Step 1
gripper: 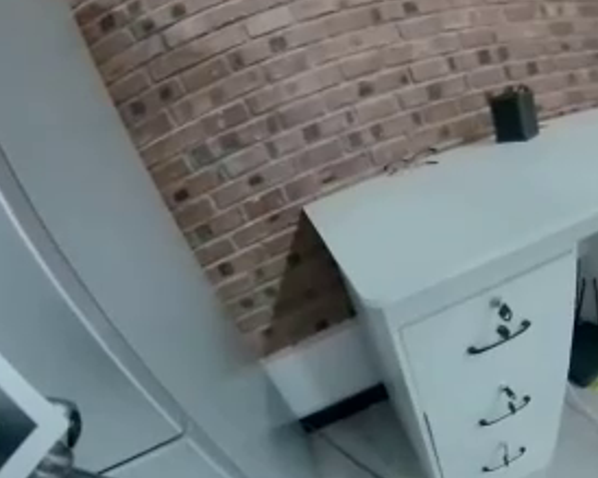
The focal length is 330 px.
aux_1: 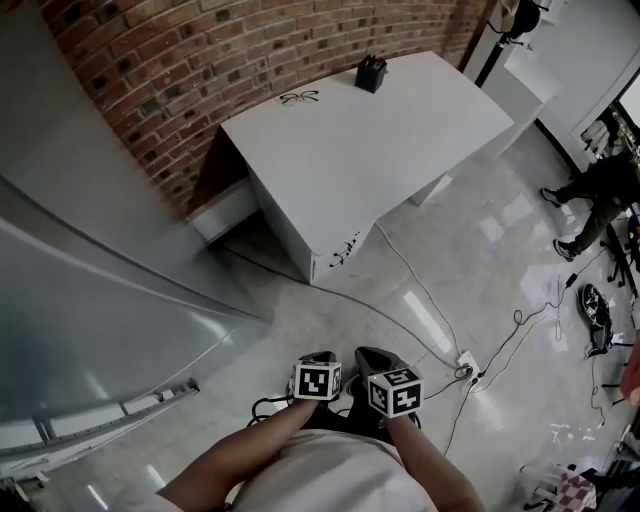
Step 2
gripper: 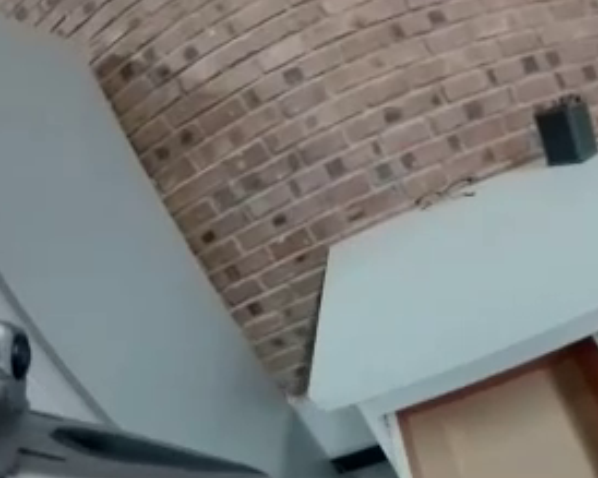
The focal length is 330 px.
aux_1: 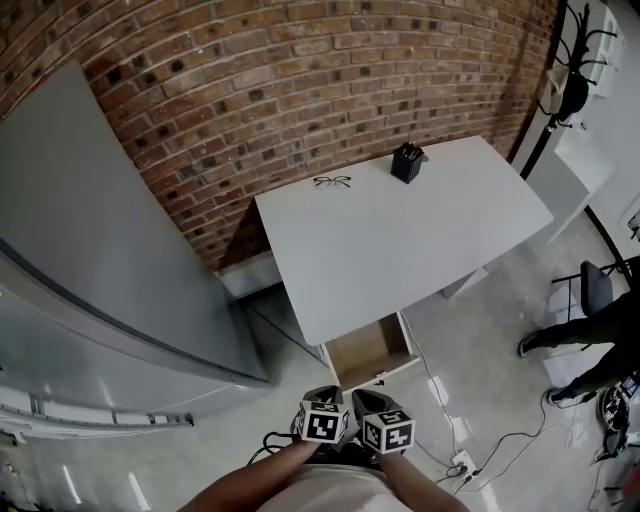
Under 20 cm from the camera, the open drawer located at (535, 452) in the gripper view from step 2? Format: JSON {"answer": false}
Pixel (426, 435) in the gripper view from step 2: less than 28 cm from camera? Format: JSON {"answer": false}
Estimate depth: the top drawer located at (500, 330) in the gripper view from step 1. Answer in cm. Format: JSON {"answer_cm": 42.3}
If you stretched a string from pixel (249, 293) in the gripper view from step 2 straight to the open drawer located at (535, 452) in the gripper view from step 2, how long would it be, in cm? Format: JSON {"answer_cm": 74.4}
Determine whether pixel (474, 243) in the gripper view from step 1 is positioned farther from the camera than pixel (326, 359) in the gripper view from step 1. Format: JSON {"answer": false}
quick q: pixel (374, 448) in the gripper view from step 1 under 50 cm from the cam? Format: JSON {"answer": false}
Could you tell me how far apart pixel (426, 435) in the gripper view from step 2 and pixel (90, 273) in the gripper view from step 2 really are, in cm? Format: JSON {"answer_cm": 55.5}
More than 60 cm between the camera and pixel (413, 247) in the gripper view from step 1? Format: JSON {"answer": false}
